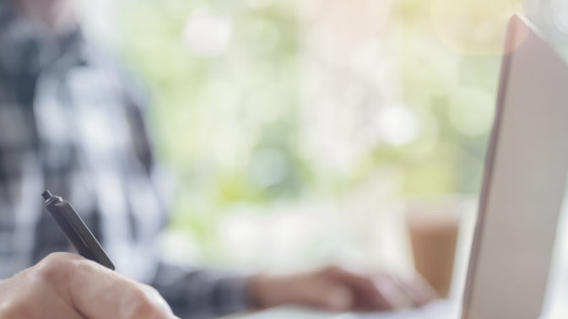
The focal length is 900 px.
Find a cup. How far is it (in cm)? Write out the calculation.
Position in the image: (434, 240)
Opposite edges: (430, 199), (441, 297)
Apparent size = √((441 − 430)² + (297 − 199)²) = 99 px
Real size ≈ 9.6 cm
Depth = focal length × real size / apparent size = 900 × 9.6 / 99 = 87.3 cm
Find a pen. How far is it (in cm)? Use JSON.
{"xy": [102, 257], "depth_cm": 41.1}
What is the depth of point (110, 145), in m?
0.967
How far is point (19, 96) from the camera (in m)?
0.817
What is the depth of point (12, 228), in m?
0.780
